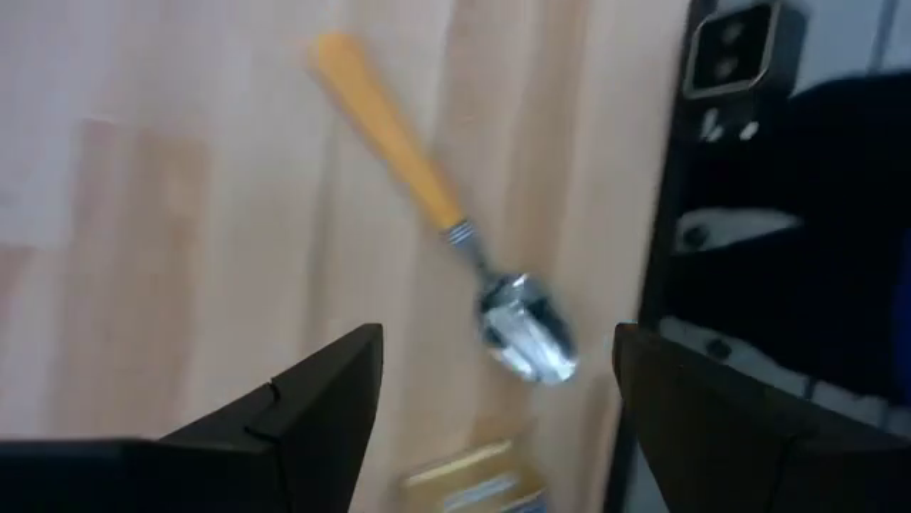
A grasp on the orange handle requires a jaw opening of about 0.7 in.
The distance between the lens and the yellow-handled metal spoon is 8.7 in.
The actual length of the orange handle is close to 3.9 in.
